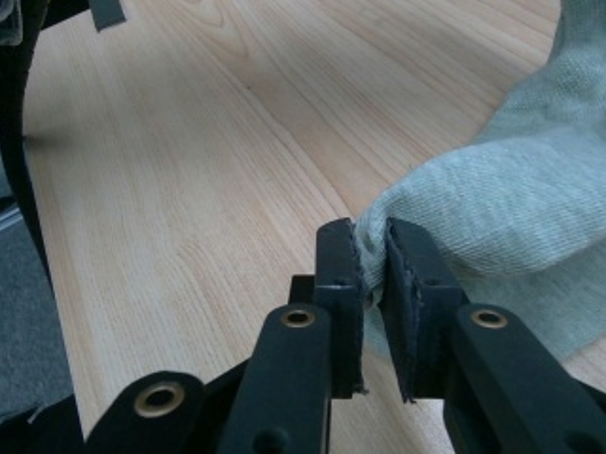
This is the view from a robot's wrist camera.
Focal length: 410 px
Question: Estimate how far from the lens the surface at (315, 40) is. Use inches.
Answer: roughly 8.9 inches

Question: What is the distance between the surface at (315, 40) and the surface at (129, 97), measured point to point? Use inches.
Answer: roughly 4.2 inches

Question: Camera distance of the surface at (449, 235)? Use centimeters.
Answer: roughly 9.6 centimeters

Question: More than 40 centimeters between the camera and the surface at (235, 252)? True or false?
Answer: false

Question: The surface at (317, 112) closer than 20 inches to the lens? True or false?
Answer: true

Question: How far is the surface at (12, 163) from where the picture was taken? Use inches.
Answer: roughly 8.6 inches

